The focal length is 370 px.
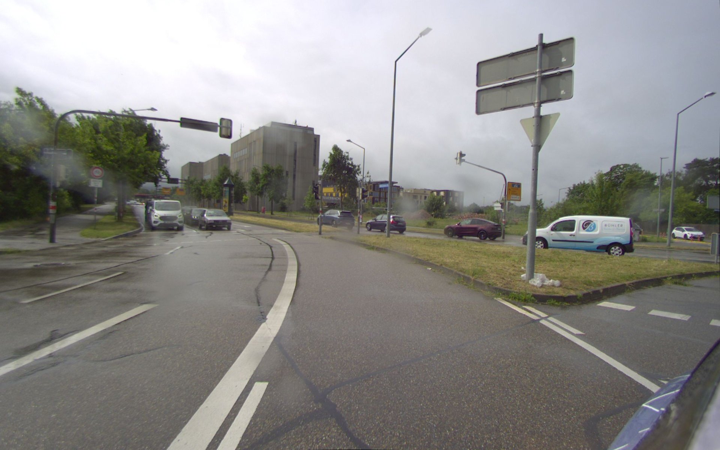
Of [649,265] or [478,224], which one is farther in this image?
[478,224]

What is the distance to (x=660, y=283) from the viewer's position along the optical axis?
950 centimetres

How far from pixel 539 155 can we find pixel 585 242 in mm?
11877

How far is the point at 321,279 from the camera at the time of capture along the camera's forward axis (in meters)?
8.32

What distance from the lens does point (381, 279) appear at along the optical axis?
8.39m

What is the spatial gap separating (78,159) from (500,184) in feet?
107

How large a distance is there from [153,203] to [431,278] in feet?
75.6

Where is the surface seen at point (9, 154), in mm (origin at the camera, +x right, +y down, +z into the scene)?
(-21060, -3897, 22706)

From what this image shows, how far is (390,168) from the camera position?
67.0ft

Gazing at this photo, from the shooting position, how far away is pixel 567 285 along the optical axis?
7341mm

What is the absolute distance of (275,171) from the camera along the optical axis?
7569 cm

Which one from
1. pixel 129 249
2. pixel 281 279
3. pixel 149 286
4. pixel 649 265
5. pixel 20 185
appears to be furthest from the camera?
pixel 20 185

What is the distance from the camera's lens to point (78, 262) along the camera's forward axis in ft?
33.2

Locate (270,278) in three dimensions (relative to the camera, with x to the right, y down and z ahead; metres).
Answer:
(-1.92, 1.26, 8.46)

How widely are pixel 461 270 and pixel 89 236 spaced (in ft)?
58.1

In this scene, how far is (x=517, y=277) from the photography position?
7.97 metres

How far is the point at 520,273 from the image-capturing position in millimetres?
8592

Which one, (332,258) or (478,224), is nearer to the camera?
(332,258)

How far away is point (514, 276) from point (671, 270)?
5772 mm

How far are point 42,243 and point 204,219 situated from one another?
38.3 ft

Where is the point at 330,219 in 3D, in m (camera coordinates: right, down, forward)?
(-2.20, -0.13, 33.53)

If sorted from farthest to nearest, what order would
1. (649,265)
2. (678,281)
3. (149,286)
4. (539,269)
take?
(649,265), (678,281), (539,269), (149,286)
